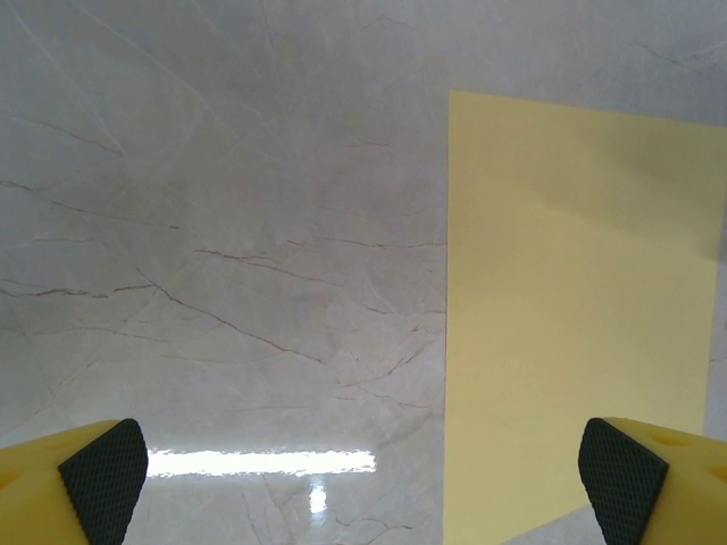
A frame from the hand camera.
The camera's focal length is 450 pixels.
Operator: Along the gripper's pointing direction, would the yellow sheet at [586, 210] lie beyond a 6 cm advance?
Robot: yes
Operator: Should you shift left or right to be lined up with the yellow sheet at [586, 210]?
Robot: Right, that's it.
